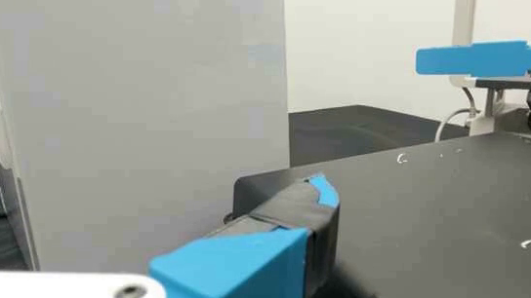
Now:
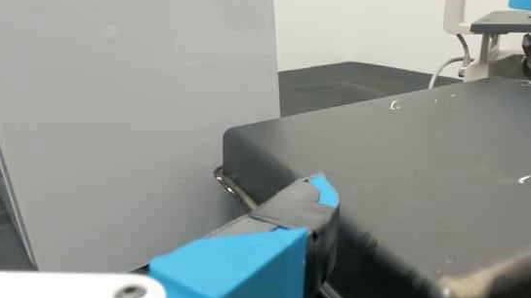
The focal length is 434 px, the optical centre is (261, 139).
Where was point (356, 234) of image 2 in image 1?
[363, 294]
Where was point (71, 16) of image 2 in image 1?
[98, 70]
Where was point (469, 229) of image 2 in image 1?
[473, 294]
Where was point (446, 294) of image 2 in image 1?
out of view
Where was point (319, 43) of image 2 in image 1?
[328, 86]
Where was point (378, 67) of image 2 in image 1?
[385, 112]
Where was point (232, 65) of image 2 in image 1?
[245, 116]
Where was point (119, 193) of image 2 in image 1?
[131, 238]
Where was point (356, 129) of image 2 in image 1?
[363, 182]
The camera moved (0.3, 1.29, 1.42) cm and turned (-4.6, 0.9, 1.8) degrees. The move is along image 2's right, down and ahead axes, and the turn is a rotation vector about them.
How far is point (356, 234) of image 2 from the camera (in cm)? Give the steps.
Match in image 1: (363, 294)
Lens distortion: small
With the camera's turn undone = (363, 294) rotated by (4.6, -0.9, -1.8) degrees = (358, 252)
Disparity in y = 252 - 234 = 18 px
Pixels from centre = 252 - 139 = 113 px
Depth = (focal length * move down - pixels from centre * move ahead) / disparity = (434 * 1.29 - 113 * 1.42) / 18 = (559.86 - 160.46) / 18 = 399.4 / 18 = 22.2 cm
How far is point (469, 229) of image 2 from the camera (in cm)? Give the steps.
Match in image 1: (473, 294)
Lens distortion: small
With the camera's turn undone = (473, 294) rotated by (4.6, -0.9, -1.8) degrees = (464, 248)
Disparity in y = 248 - 229 = 19 px
Pixels from centre = 248 - 139 = 109 px
Depth = (focal length * move down - pixels from centre * move ahead) / disparity = (434 * 1.29 - 109 * 1.42) / 19 = (559.86 - 154.78) / 19 = 405.08 / 19 = 21.3 cm
